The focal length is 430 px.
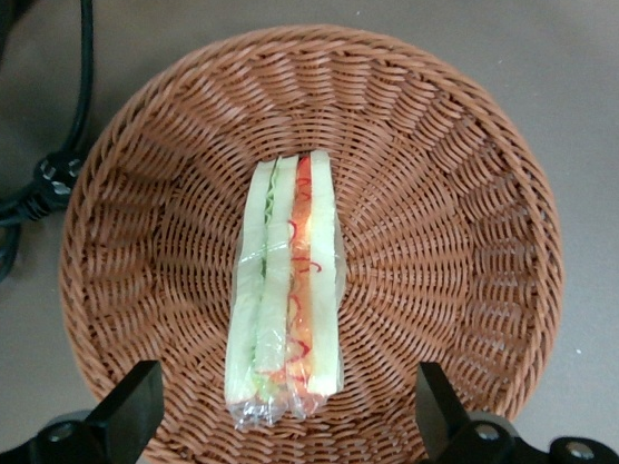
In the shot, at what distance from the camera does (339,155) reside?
282 mm

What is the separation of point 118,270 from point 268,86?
150 millimetres

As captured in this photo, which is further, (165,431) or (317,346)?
(165,431)

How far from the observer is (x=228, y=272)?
29.3 centimetres

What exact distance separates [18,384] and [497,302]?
1.115 feet

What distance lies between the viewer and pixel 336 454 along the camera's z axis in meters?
0.28

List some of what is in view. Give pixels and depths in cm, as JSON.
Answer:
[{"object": "sandwich", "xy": [286, 290], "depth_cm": 20.5}, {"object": "basket", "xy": [454, 213], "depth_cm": 28.7}]

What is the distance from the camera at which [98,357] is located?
262mm

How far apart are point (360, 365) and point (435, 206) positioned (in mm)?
119

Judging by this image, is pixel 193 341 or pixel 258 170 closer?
pixel 258 170

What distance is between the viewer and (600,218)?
29.6cm

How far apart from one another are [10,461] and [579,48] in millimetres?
362

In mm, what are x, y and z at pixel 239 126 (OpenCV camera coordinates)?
(-46, -70, 288)

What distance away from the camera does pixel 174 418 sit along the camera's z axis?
0.28 m

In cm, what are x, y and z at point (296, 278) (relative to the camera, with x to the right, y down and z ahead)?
(-0.6, 2.3, 21.0)

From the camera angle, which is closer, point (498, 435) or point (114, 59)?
point (498, 435)

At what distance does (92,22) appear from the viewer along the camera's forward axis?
0.965 feet

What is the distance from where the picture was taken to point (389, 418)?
29.5 cm
